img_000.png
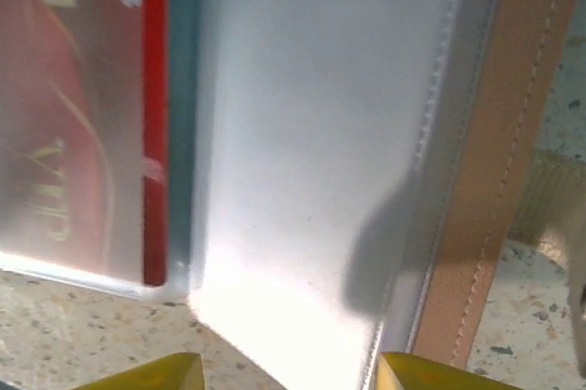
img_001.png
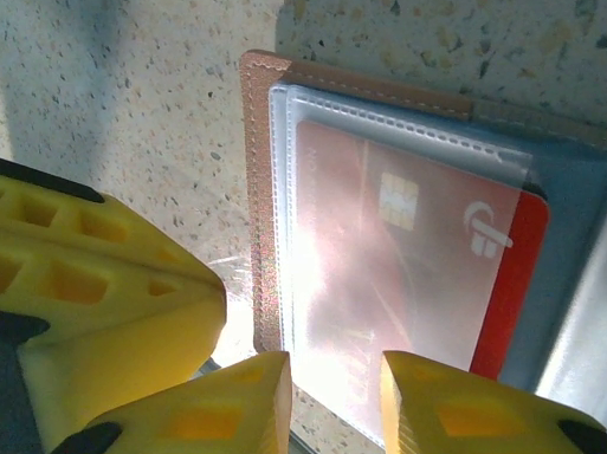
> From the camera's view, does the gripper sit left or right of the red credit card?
left
